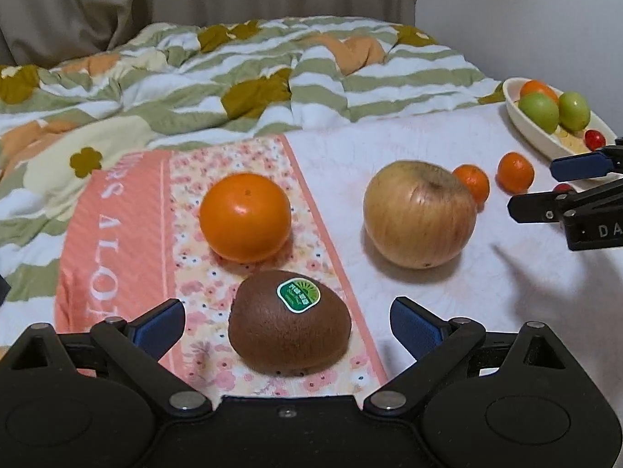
Operator: With the photo rotated by two full turns, is the green apple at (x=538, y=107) to the right or left of the kiwi?
Robot: Right.
Operator: From which side of the photo should a sideways-moving cover start so that the orange at (x=244, y=210) stays visible longer than the green apple, right or left?
Robot: Right.
